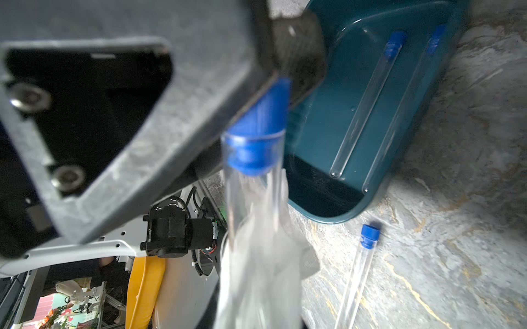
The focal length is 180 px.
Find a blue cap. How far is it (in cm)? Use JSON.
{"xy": [370, 233], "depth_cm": 18.4}
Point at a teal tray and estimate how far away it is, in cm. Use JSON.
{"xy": [359, 24], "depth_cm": 23.7}
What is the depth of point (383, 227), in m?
0.187
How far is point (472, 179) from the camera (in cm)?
14.7
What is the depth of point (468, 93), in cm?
15.6
